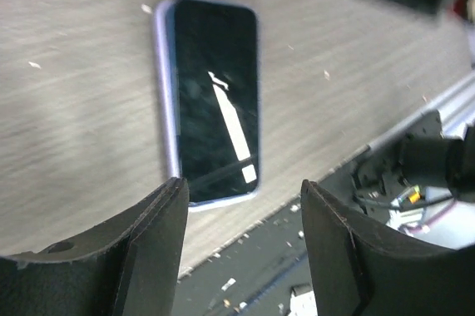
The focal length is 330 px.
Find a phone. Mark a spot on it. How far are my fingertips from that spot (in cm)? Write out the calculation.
Where the fingertips would meet: at (243, 189), depth ~ 14.9 cm
Phone: at (206, 39), depth ~ 23.8 cm
Forward = object depth - fingertip depth = 23.8 - 14.9 = 8.9 cm
Right of the fingertips ~ -2.9 cm
Down from the fingertips ~ -9.8 cm
Distance = sqrt(forward**2 + right**2 + down**2) = sqrt(8.9**2 + (-2.9)**2 + (-9.8)**2) = 13.6 cm
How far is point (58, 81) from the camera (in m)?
0.195
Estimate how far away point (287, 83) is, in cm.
30.2
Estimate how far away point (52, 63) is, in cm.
19.3
